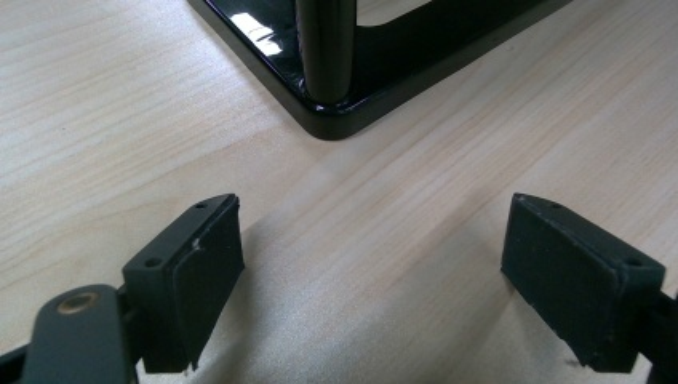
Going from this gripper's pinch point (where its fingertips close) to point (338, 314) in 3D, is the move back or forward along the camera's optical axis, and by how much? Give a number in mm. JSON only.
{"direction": "back", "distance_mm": 17}

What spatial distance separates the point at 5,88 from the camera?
13.5 centimetres

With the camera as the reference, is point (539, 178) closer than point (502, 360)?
No

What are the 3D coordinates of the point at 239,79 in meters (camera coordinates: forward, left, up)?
(0.139, 0.040, 0.045)

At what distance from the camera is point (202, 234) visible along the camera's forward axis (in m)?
0.072

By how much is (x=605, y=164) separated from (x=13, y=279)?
193mm

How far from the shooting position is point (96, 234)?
107 mm

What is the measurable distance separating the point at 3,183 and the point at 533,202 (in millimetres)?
162

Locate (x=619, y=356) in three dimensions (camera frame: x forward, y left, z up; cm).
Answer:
(6.3, -5.1, -3.0)

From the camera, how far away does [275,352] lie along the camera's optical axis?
0.300 feet

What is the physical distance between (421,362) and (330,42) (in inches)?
3.53

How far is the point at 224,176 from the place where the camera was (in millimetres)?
117

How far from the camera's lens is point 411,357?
91mm

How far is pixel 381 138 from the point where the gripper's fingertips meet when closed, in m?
0.030

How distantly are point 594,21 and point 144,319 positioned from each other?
206 mm

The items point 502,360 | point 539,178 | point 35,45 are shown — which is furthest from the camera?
point 35,45

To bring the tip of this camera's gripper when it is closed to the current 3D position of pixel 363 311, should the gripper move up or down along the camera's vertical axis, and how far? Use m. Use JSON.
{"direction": "down", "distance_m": 0.026}

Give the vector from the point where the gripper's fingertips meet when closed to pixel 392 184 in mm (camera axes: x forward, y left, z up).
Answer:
(2, -8, 10)

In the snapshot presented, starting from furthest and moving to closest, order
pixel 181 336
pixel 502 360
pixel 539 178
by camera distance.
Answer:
pixel 539 178
pixel 502 360
pixel 181 336

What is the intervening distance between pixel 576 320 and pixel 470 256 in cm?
3.8

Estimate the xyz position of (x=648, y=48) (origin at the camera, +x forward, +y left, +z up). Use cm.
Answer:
(14.9, -13.4, 6.2)

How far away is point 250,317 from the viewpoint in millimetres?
96

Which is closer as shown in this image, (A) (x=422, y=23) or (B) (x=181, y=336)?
(B) (x=181, y=336)

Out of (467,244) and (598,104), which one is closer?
(467,244)

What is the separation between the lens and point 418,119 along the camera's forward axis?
5.09 inches

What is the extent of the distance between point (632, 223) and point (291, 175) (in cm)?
11.1

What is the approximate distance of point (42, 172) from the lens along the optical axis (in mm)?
118
